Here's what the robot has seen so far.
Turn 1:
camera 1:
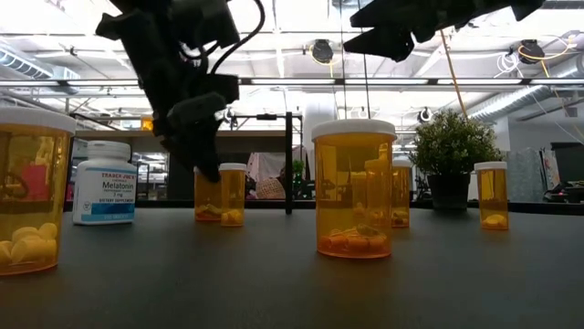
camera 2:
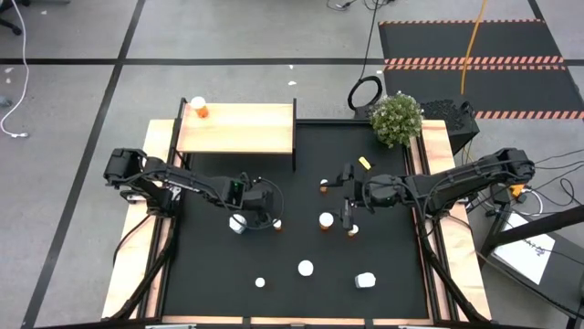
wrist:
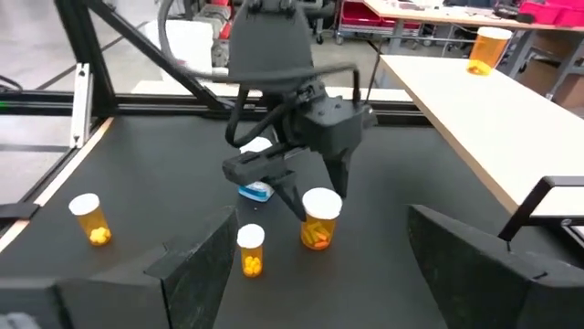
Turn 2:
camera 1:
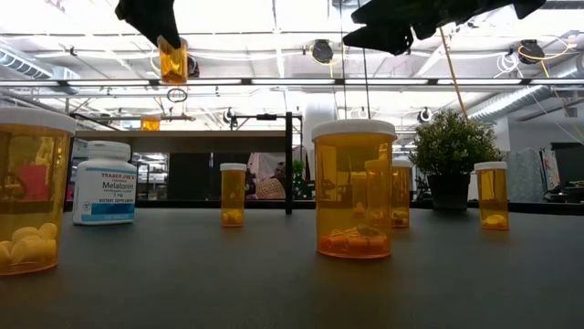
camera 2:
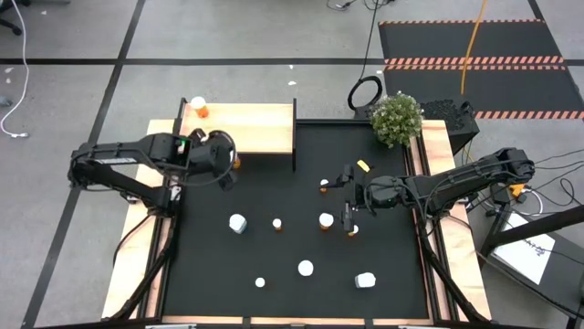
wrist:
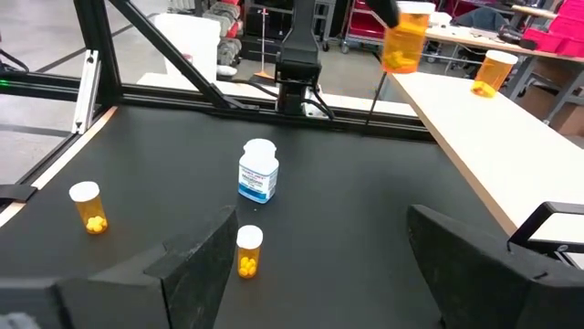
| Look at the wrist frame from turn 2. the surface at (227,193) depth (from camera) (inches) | 17.1 |
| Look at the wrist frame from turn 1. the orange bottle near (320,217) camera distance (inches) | 12.9 |
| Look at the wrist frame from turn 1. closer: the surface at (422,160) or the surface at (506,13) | surface at (422,160) |
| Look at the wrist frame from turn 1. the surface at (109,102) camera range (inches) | 22.7 |
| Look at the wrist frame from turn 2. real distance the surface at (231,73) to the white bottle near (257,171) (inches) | 98.8 |
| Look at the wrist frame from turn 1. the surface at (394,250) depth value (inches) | 14.8 |
